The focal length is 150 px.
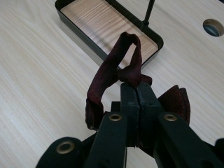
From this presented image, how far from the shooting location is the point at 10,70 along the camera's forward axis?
26.7cm

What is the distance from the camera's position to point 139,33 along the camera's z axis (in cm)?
29.4

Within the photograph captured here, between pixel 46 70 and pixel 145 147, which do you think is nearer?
pixel 145 147

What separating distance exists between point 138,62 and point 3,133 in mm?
232

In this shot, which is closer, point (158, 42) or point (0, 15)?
point (158, 42)

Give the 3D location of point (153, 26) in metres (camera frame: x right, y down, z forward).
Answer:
(0.086, -0.120, 0.314)

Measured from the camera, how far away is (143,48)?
0.283 meters

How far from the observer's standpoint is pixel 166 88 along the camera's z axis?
0.870 feet

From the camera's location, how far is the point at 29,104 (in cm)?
24.7

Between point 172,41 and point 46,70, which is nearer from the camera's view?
point 46,70

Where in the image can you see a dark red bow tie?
(113, 70)

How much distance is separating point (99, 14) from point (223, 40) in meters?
0.267

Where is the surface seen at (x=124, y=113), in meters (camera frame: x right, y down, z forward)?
(0.007, 0.015, 0.080)

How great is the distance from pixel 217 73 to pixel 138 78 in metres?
0.255

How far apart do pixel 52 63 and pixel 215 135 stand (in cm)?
30.4

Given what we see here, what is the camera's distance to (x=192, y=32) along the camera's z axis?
0.312 meters

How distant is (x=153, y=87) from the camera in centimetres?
26.5

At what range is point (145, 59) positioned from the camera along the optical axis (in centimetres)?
27.6
